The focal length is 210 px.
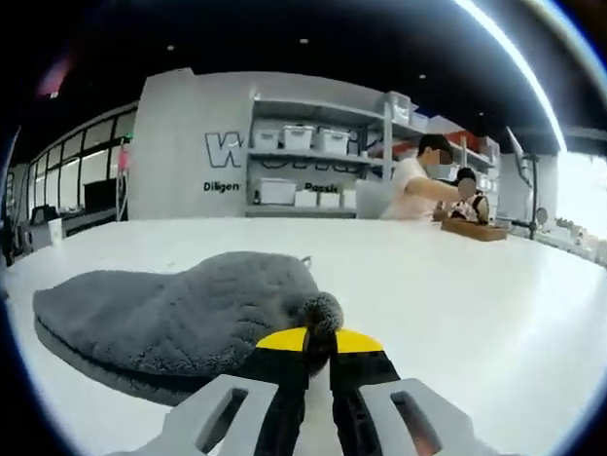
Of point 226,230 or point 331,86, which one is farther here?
point 331,86

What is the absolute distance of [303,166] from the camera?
8.480 feet

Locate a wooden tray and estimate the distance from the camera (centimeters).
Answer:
[475, 228], 63.3 centimeters

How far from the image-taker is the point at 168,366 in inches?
3.44

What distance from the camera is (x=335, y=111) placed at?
6.690ft

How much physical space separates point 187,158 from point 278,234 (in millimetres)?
2342

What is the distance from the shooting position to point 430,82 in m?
2.079

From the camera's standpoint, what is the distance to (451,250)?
0.463 metres

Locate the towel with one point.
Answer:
(176,309)

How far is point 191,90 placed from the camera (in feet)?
6.587

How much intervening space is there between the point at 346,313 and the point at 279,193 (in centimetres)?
206.3

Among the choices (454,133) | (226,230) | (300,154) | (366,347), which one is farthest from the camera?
(454,133)

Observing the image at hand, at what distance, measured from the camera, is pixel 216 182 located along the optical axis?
7.885 ft

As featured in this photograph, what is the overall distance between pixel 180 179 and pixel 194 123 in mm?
756

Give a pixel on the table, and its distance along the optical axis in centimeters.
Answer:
(459, 295), 22.4 centimeters

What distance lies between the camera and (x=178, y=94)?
1955mm

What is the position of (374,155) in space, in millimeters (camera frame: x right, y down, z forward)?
(931, -979, 2527)

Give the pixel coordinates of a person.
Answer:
[419,187]

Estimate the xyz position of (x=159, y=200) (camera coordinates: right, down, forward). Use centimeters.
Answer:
(-188.0, -37.4, 218.2)

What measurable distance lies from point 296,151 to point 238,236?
1.548m

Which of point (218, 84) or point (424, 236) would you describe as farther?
point (218, 84)
